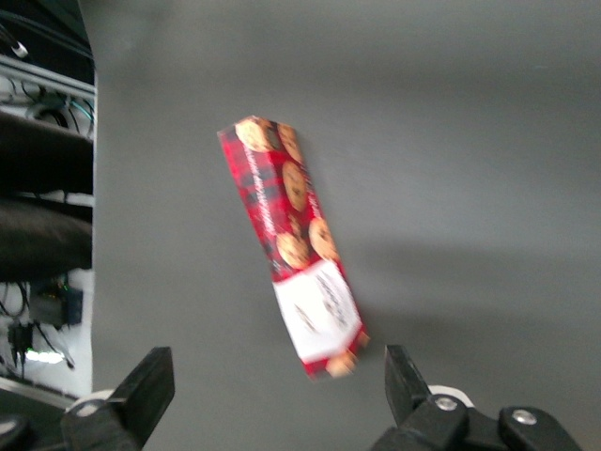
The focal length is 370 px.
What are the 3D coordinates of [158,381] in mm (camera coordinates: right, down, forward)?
(-53, 56, 133)

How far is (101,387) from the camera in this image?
1.698ft

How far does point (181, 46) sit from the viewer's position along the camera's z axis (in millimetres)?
431

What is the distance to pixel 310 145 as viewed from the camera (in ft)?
1.314

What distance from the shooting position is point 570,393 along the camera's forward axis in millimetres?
350

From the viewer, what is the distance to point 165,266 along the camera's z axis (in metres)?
0.467

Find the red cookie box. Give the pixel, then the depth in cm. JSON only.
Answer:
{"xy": [292, 245], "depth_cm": 34.2}

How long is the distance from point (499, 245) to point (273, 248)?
22.2 centimetres

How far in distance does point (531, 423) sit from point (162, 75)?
480mm

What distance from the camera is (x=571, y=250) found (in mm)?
341

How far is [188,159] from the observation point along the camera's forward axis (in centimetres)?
44.3

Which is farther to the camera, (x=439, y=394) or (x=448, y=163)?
(x=448, y=163)

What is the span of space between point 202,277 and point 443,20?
15.18 inches

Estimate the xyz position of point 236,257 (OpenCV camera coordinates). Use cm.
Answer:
(-8.1, 3.3, 43.9)

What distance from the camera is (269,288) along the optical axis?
43.1cm

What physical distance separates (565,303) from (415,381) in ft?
1.033
